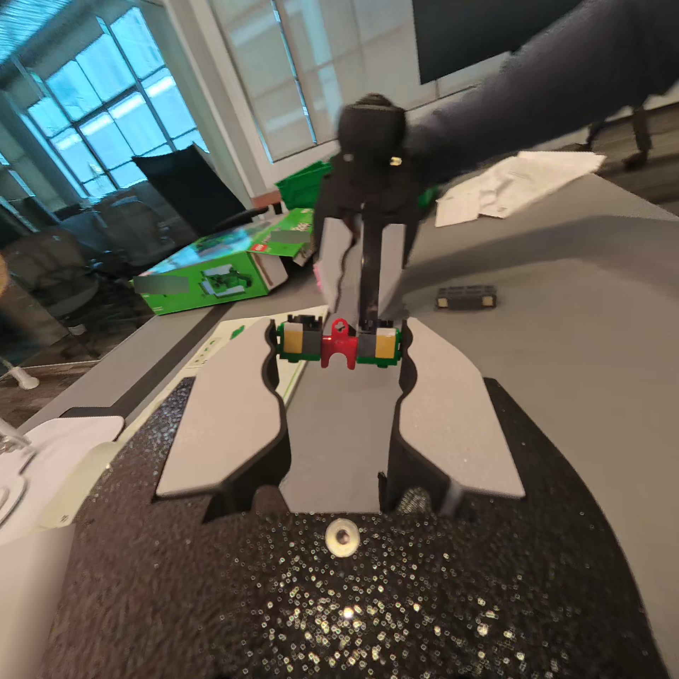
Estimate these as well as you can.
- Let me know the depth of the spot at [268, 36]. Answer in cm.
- About 321.3cm
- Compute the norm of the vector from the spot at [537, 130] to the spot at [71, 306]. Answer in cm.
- About 308.2cm
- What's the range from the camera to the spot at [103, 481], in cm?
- About 6.2cm
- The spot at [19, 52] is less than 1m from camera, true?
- No
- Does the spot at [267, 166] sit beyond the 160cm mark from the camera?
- Yes
